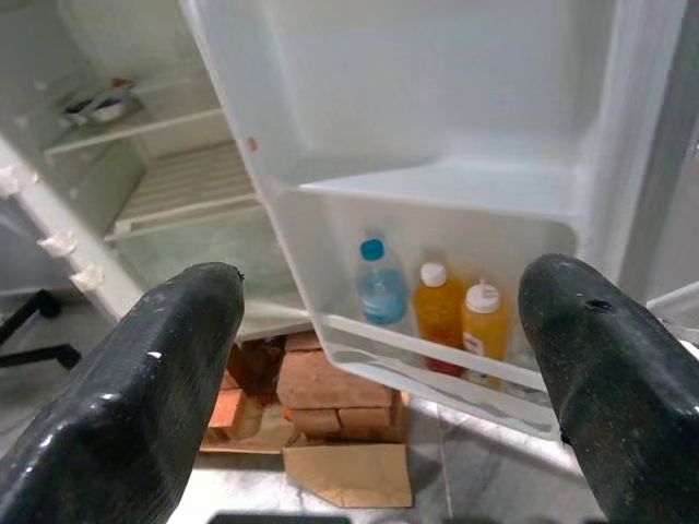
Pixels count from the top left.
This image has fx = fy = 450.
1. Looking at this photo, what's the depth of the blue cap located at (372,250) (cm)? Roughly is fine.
56
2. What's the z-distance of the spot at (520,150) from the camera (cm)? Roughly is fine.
36
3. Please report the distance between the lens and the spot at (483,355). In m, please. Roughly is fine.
0.54
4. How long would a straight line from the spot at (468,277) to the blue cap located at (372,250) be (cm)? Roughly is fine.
12
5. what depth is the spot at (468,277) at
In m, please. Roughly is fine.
0.52
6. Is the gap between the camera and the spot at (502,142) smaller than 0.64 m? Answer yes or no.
yes
